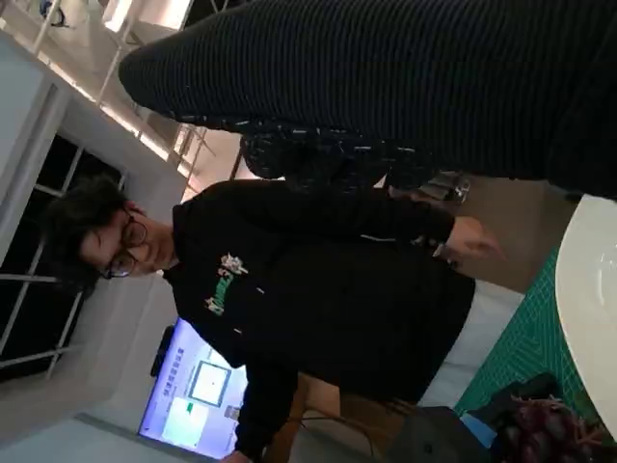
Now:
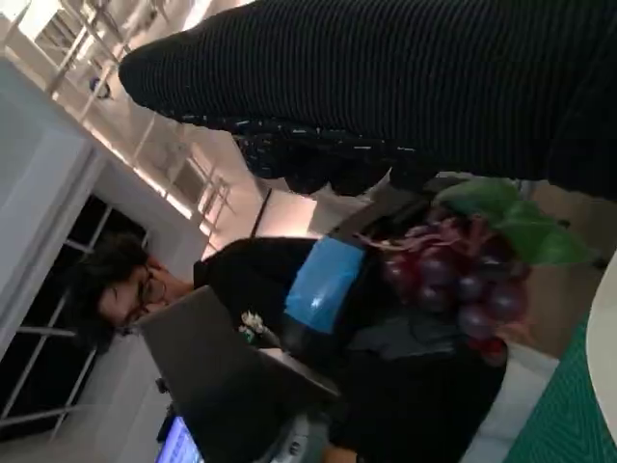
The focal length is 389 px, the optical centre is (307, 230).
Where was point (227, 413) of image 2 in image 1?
moved
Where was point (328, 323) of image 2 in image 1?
moved
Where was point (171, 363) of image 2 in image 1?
moved
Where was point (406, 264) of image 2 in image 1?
moved
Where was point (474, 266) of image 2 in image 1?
moved
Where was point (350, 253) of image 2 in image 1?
moved
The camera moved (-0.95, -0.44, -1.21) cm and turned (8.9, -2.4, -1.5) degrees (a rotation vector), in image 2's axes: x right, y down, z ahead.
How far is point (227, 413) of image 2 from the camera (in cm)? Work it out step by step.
Same point in image 1: it moved, so can't triangulate
Depth by eye ≈ 15.0 cm
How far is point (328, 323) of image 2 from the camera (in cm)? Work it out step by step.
Same point in image 1: it moved, so can't triangulate
Depth by eye ≈ 18.9 cm
